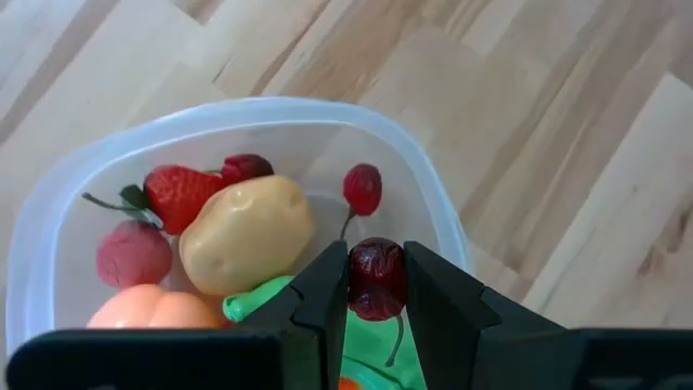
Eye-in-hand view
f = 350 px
Which way across the photo must the strawberry near (180, 195) be dragged so that it reaches the loose red berry near (362, 186)? Answer right or left.
Answer: right
Quick one: in the image, is the beige potato right of the dark red berry near (376, 278) or left of it?
Answer: left
The loose red berry near (362, 186) stays put; to reach it, must the dark red berry near (376, 278) move farther from the camera or closer to it?
Answer: farther
Estimate the width of the beige potato: is it below 100 millimeters?
Answer: yes
Is the strawberry near (180, 195) at a smaller or larger distance from the camera than the dark red berry near (376, 278)? Say closer or farther.
Answer: farther
